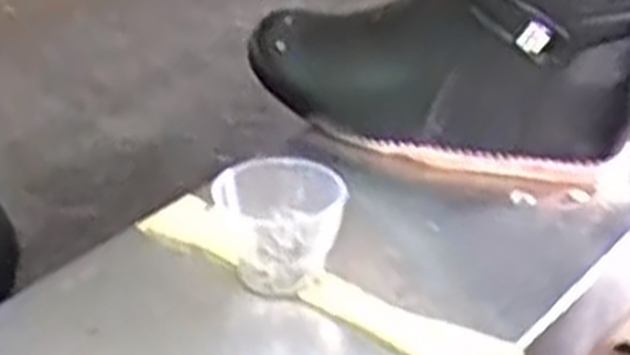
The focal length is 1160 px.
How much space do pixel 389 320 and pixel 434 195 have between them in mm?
146

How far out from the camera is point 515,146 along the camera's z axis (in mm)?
672

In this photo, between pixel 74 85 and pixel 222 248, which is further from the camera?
pixel 74 85

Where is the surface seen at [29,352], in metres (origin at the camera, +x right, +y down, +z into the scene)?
(-0.132, 0.082, 0.554)

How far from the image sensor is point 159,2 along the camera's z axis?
3.202 ft

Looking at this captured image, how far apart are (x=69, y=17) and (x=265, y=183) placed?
1.312ft

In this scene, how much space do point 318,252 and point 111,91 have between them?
0.997 ft

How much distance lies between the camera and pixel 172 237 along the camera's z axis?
62.9cm

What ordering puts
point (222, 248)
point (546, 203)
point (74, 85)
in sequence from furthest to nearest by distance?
point (74, 85) → point (546, 203) → point (222, 248)

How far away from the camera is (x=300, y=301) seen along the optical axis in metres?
0.583

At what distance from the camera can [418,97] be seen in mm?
684

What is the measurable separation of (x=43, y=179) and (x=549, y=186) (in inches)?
12.90

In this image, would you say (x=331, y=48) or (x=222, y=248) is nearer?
(x=222, y=248)

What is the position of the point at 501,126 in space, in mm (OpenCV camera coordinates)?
(108, -30, 669)

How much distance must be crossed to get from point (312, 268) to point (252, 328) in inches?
1.81

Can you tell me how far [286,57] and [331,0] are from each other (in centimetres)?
26.5

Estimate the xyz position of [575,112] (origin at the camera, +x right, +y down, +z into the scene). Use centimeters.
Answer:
(14.9, -3.7, 65.8)

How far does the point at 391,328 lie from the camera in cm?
56.1

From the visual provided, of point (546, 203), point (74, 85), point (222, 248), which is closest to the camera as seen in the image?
point (222, 248)

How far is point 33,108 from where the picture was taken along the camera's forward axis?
32.76 inches

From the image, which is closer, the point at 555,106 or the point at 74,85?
the point at 555,106

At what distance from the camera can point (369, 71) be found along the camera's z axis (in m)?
0.699

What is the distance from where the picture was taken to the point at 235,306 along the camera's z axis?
23.11 inches
